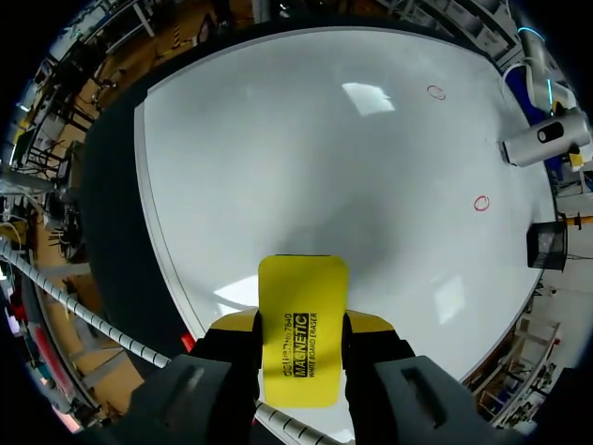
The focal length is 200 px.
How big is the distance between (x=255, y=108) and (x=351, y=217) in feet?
0.450

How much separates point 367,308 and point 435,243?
0.311ft

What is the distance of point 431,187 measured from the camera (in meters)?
0.165

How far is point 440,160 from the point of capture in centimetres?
16.8

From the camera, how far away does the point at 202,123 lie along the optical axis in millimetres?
165

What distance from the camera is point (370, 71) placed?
0.174 meters

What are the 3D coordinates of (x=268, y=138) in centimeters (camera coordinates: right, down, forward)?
(-2.5, -7.5, 16.5)

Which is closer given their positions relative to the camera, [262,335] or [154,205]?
[262,335]

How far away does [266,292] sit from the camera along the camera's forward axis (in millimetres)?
96

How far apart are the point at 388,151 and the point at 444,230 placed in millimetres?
100

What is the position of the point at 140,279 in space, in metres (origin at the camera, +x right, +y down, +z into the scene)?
(-0.165, 0.058, 0.153)

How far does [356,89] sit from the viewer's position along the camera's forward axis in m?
0.171

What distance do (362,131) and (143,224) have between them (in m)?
0.236

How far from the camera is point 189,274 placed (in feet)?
0.509

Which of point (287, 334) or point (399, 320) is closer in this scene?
point (287, 334)

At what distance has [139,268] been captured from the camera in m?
0.154

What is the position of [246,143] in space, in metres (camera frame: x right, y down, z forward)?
(-0.045, -0.071, 0.164)

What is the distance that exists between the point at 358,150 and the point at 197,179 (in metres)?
0.149

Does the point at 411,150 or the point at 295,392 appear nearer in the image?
the point at 295,392

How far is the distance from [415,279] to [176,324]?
0.238 m

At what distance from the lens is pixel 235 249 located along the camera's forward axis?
15.8cm
